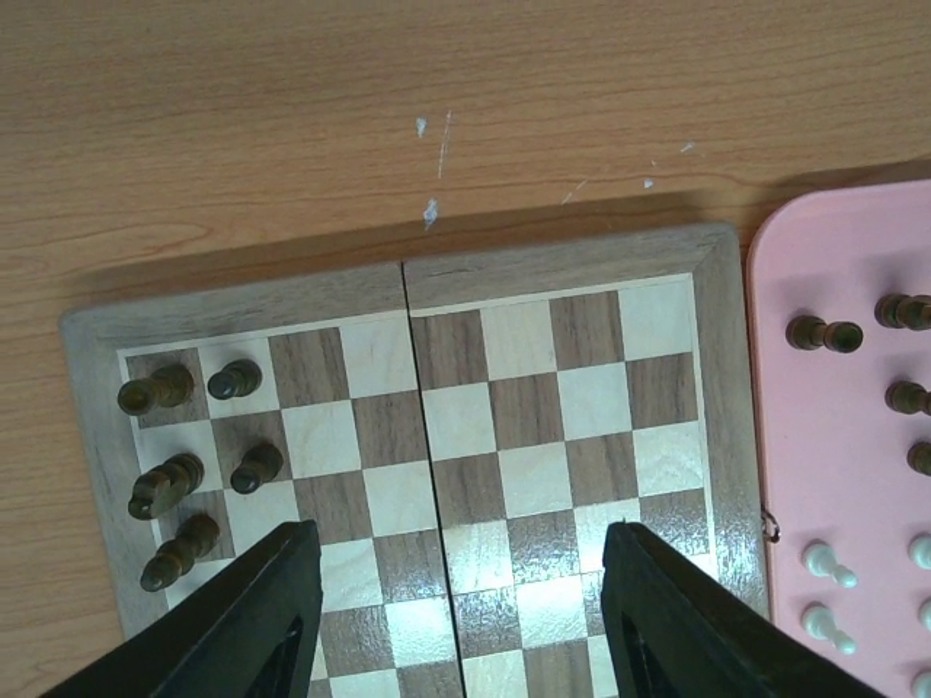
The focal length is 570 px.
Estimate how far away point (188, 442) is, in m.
0.24
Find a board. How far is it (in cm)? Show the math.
Location: (470, 410)
Opposite edges: (104, 527), (754, 448)
Size in pixels = √((754 - 104)² + (527 - 448)²) = 655 px
True size ≈ 28.4 cm
Depth = focal length × true size / size in pixels = 570 × 28.4 / 655 = 24.7 cm
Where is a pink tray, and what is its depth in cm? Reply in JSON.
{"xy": [838, 250], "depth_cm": 26.5}
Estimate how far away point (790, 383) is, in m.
0.27
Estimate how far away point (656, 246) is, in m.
0.24
